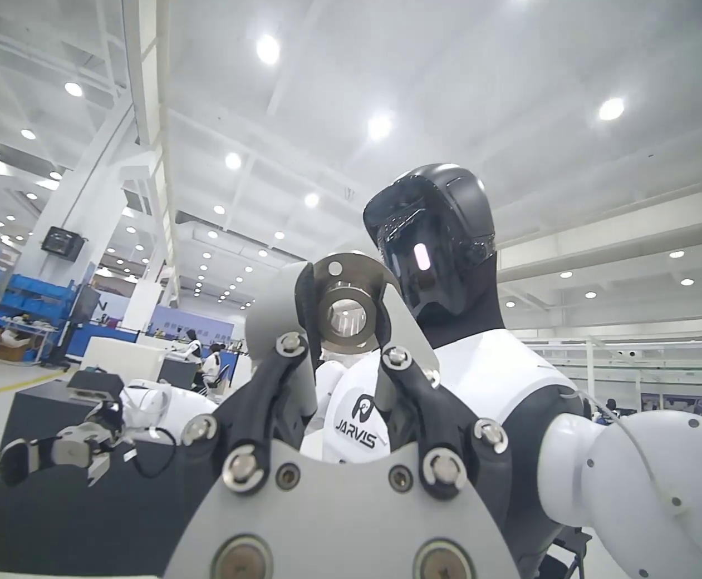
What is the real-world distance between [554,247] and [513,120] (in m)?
2.828

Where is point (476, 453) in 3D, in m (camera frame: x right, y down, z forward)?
(0.033, 0.043, 0.068)

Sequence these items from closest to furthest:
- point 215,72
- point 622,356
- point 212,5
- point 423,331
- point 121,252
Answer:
point 423,331
point 212,5
point 215,72
point 622,356
point 121,252

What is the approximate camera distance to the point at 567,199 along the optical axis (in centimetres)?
491.9

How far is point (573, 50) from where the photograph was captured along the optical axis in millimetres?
3114

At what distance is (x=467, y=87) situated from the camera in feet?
12.441

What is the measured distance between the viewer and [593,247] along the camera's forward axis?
4739 mm

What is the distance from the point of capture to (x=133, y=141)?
15.697 ft

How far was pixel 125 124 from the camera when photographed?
4573mm

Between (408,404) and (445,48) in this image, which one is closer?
(408,404)

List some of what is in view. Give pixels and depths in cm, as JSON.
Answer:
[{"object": "round metal flange", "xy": [357, 271], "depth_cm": 13.1}]

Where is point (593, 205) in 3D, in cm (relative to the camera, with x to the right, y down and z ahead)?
(456.9, -158.7, 486.9)

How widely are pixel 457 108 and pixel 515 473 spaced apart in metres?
5.073

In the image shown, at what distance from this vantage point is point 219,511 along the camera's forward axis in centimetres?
5.2

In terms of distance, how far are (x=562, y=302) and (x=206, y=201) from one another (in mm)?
9635

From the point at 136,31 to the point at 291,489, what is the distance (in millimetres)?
5497

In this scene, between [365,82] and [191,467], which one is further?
[365,82]

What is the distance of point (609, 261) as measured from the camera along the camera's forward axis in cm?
478.0
